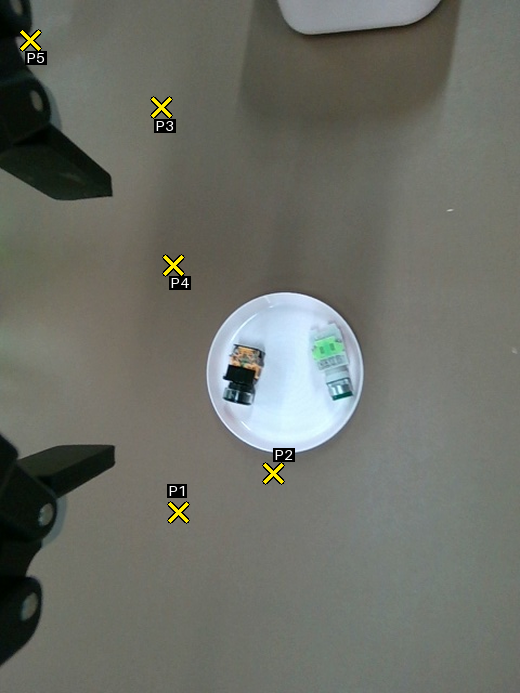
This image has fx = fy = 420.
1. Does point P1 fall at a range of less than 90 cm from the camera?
yes
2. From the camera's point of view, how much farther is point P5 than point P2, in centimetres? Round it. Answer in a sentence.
Behind point P2, at a greater camera distance, sits point P5, by 19 cm.
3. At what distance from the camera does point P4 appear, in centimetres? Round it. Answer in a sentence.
Judging by eye, point P4 is 55 cm from the camera.
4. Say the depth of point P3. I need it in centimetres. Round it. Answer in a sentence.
Looking through the camera, point P3 is about 59 cm away.
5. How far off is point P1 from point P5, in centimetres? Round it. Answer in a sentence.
As the crow flies, point P5 to point P1 is 77 cm.
